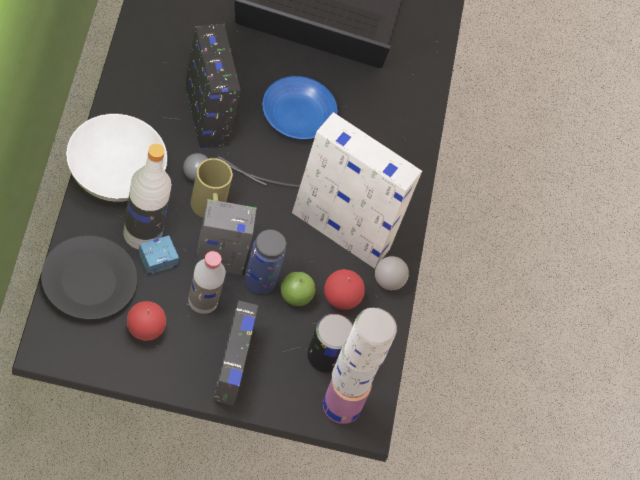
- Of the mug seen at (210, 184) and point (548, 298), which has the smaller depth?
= mug seen at (210, 184)
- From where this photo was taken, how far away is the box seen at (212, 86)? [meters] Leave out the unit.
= 3.35
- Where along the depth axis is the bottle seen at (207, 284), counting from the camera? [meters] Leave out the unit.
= 3.23
